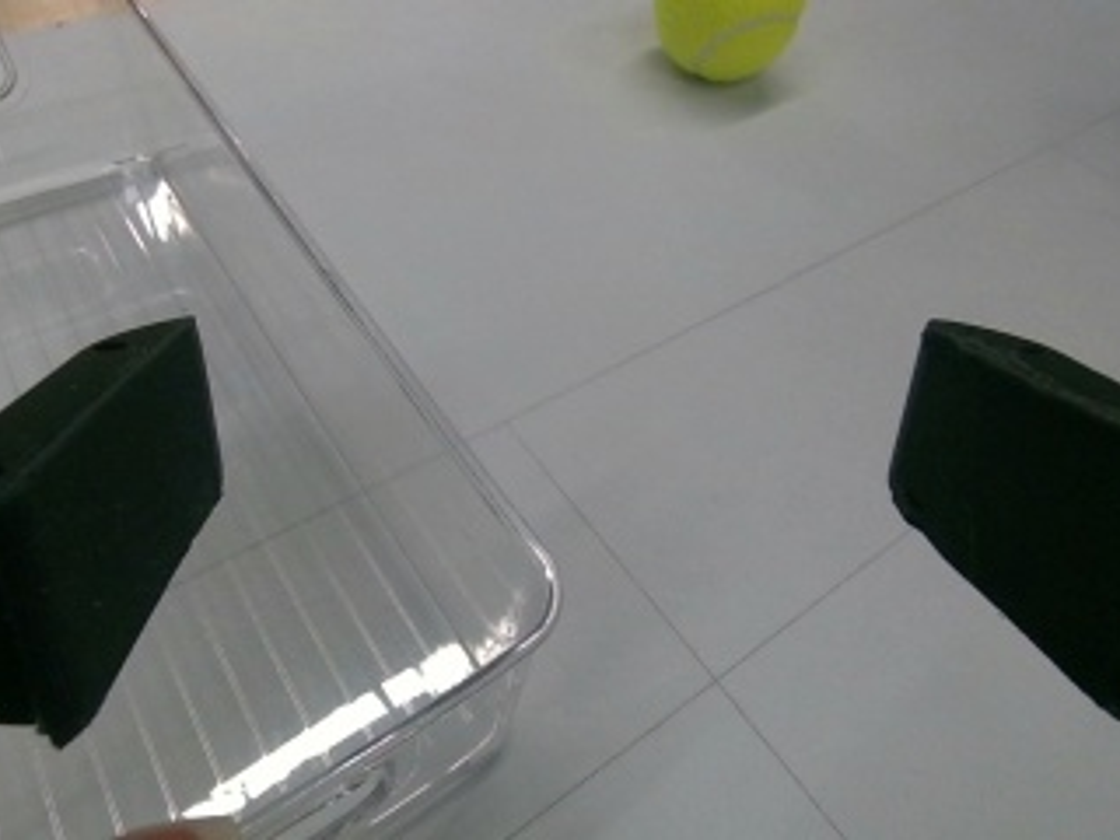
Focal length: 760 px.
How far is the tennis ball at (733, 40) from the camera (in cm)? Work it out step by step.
Actual span ≈ 5.4 cm
Opposite edges: (663, 40), (789, 40)
Apparent span = 789 − 663 = 126 px
Distance from the camera = focal length × actual span / apparent span = 760 × 5.4 / 126 = 32.6 cm
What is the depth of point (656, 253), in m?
0.28
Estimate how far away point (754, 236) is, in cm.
29.3
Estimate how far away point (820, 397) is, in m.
0.24
